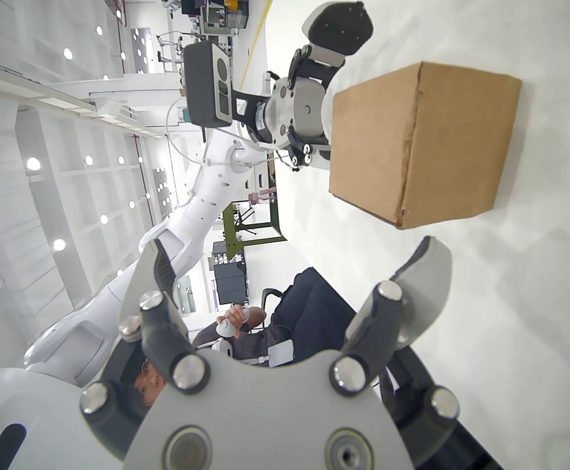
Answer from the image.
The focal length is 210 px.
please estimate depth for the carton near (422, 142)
10.0 cm
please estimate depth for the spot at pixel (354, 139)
13.8 cm
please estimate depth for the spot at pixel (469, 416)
15.8 cm
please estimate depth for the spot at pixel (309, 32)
16.2 cm
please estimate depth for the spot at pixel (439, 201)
11.3 cm
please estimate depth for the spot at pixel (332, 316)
63.9 cm
